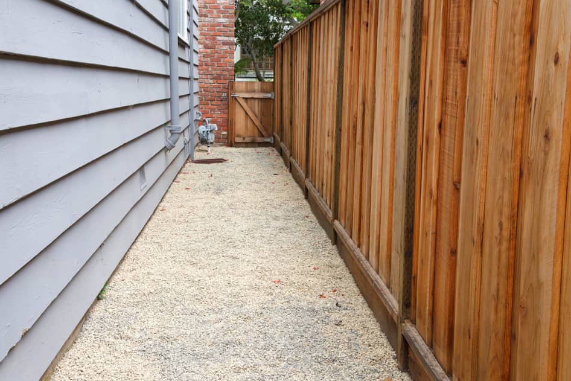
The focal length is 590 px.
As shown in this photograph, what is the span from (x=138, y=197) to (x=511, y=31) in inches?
142

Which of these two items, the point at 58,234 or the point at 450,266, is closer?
the point at 450,266

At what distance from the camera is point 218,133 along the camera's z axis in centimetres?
1163

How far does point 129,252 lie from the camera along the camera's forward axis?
4319mm

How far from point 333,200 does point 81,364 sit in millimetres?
2366

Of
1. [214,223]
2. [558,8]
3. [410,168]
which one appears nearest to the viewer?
[558,8]

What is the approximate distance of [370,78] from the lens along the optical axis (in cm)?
336

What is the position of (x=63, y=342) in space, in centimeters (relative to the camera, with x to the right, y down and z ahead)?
(-101, 69, 268)

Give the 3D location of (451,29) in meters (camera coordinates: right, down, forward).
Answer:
(0.58, -0.56, 2.05)

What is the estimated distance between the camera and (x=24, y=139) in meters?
2.22

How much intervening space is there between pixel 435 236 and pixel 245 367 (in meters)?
1.04

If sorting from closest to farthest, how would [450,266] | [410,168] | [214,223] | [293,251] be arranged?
[450,266]
[410,168]
[293,251]
[214,223]

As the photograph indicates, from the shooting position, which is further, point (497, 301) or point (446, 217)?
point (446, 217)

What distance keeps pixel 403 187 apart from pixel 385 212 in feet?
1.46

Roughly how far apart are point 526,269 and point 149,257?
3235 mm

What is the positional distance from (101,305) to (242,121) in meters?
8.32

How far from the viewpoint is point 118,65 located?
3.83 m

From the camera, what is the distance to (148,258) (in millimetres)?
4241

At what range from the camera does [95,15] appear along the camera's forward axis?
324 centimetres

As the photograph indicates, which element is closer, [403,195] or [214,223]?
[403,195]

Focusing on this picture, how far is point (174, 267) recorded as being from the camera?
4026mm

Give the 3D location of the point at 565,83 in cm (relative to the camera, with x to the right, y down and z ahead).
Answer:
(59, -22, 123)

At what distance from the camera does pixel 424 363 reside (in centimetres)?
225
